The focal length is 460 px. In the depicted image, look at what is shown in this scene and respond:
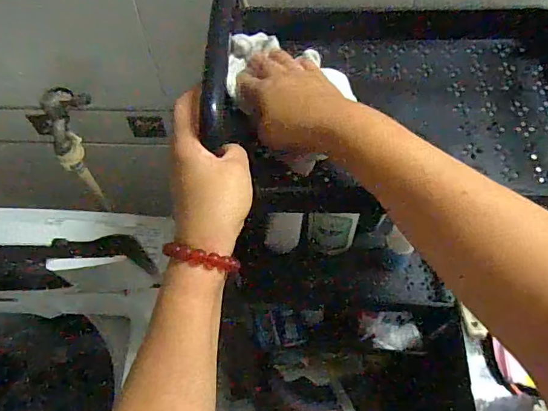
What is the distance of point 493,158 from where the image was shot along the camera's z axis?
0.434 metres

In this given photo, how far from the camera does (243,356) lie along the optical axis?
120.2 centimetres

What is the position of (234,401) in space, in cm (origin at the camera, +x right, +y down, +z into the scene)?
(-10.2, 50.3, 117.9)

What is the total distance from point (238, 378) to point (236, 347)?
0.082 metres

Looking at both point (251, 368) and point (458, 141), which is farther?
point (251, 368)

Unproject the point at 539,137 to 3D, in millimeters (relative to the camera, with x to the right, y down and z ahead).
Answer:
(250, -64, 441)

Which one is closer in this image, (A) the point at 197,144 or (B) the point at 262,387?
(A) the point at 197,144

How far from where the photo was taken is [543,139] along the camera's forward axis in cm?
43.8

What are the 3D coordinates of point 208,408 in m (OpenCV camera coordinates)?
(-0.048, 0.150, 0.337)

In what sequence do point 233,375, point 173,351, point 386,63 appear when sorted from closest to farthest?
point 173,351
point 386,63
point 233,375

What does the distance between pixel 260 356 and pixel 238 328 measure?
95 millimetres

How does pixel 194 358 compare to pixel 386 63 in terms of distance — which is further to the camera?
pixel 386 63

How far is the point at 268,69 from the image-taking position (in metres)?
0.450

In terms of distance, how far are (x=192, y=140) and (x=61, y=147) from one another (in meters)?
0.352

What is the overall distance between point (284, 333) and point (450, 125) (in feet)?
2.861

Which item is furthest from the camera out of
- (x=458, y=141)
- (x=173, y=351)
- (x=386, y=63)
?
(x=386, y=63)

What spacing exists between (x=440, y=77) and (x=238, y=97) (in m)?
0.214

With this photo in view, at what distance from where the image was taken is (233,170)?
13.79 inches

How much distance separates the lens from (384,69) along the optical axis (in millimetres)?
492

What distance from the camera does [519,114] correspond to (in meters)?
0.457

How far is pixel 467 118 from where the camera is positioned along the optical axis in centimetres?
46.0

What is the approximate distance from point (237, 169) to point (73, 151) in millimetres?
370

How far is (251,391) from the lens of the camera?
3.934 ft
